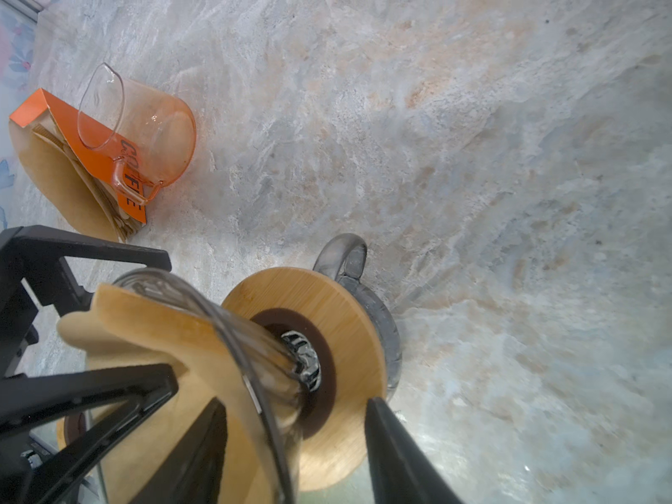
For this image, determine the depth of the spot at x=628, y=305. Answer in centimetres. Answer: Roughly 19.4 centimetres.
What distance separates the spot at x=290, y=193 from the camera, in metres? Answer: About 0.272 metres from the camera.
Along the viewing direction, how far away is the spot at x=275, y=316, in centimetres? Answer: Depth: 14.2 centimetres.
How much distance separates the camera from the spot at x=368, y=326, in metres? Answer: Somewhere near 0.131 metres.
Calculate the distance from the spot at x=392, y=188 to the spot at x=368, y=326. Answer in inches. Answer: ~5.5 inches
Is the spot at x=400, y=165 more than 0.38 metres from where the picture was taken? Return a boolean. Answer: false
